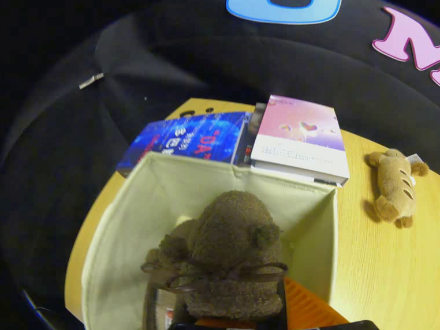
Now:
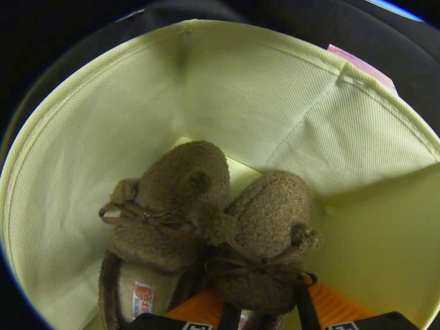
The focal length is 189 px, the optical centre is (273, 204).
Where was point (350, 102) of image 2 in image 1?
[250, 184]
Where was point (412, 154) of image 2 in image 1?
[304, 197]
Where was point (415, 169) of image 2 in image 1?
[316, 204]
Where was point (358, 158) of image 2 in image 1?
[278, 211]
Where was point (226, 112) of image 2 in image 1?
[198, 199]
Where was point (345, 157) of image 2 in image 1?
[271, 211]
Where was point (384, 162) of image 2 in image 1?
[294, 208]
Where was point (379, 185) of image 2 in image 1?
[306, 221]
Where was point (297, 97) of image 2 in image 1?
[225, 187]
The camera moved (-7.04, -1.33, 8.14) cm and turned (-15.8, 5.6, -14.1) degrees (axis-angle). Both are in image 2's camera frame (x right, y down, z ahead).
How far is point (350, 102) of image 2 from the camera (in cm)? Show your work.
Same point in image 1: (250, 184)
Lens distortion: too large to triangulate
Depth ≈ 8.3 cm
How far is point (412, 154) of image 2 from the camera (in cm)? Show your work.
Same point in image 1: (304, 197)
Lens distortion: too large to triangulate
Depth ≈ 9.4 cm
